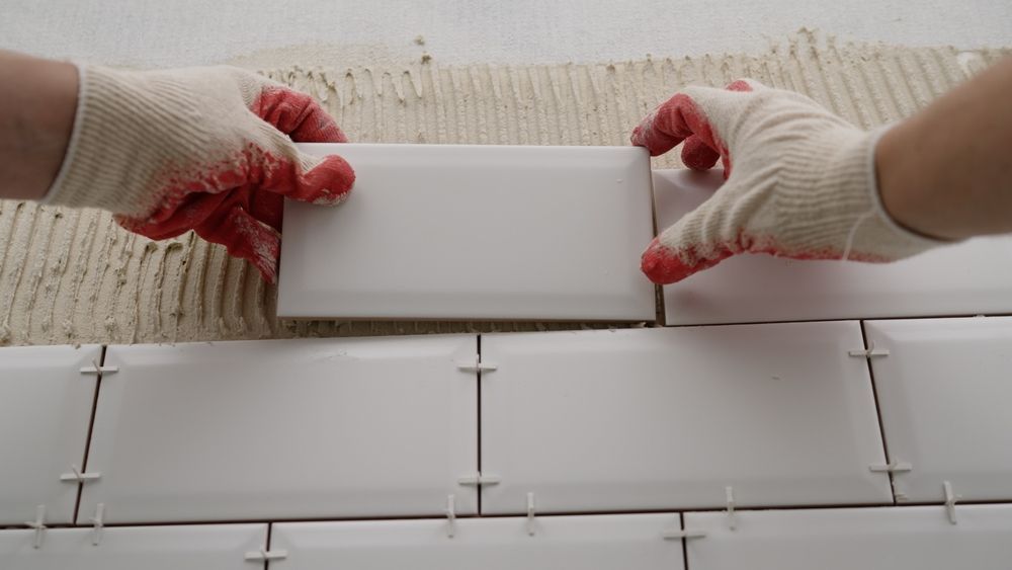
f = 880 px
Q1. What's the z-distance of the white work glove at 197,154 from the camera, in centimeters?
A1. 44 centimeters

